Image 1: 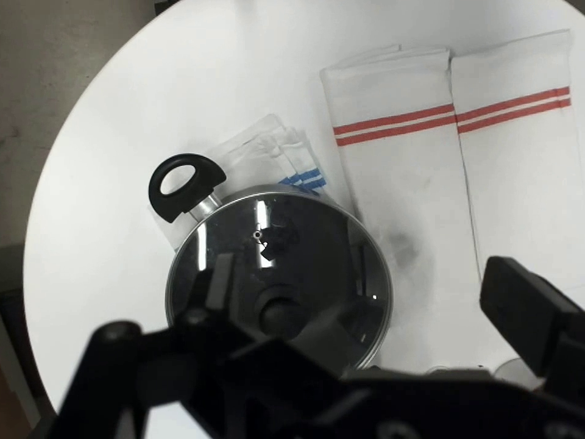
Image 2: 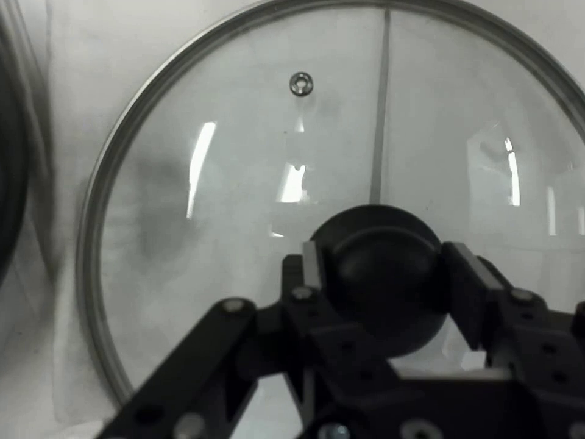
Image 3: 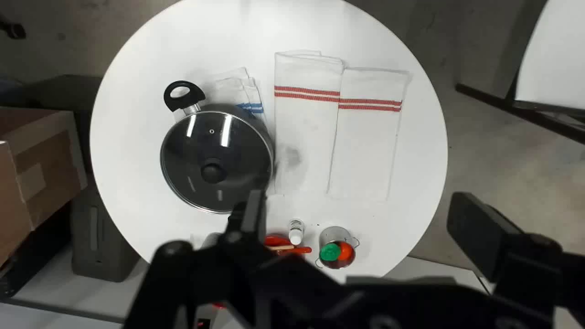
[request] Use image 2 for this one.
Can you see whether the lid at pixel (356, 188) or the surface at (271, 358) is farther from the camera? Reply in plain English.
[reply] The farther one is the lid at pixel (356, 188).
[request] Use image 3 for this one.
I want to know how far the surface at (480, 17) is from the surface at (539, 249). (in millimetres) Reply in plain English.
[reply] Roughly 1483 millimetres.
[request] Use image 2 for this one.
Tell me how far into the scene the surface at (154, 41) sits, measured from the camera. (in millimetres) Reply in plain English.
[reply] 197 millimetres.
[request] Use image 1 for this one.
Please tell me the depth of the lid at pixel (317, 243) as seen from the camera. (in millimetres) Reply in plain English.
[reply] About 474 millimetres from the camera.
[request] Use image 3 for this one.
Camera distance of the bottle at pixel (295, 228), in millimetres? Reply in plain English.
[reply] About 872 millimetres.
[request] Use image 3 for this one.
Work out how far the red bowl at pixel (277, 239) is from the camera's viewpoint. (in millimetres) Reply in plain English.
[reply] Looks like 904 millimetres.
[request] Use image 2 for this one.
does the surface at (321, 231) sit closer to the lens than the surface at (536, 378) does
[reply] No.
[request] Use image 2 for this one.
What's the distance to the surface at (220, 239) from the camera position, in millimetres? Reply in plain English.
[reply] 200 millimetres.
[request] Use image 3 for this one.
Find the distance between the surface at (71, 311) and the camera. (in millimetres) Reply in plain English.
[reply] It's about 1204 millimetres away.
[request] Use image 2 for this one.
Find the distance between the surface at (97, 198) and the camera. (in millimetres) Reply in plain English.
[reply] Roughly 194 millimetres from the viewpoint.
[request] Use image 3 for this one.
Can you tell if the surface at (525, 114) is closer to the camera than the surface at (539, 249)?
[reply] No.
